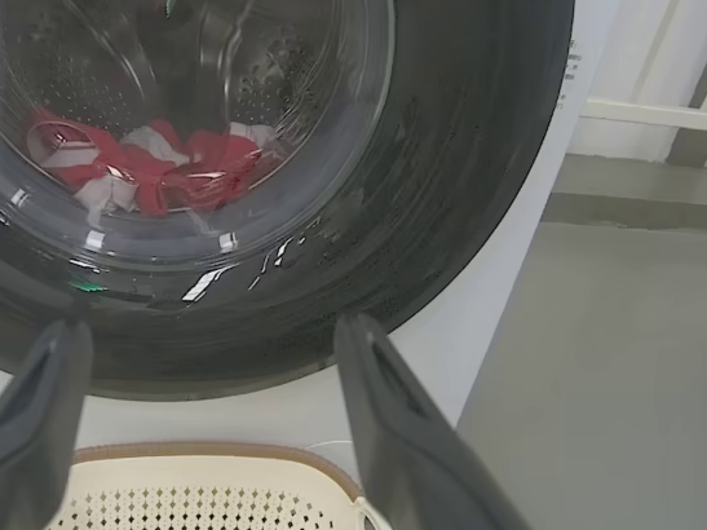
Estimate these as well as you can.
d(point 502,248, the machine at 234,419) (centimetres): 27.1
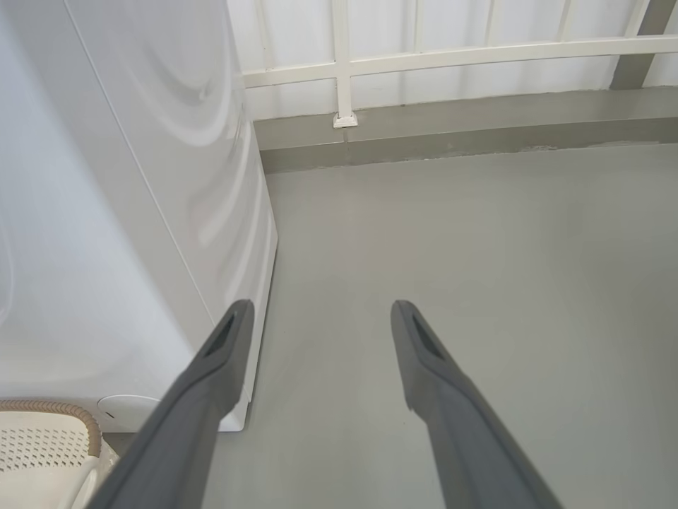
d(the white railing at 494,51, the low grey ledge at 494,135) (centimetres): 23.6
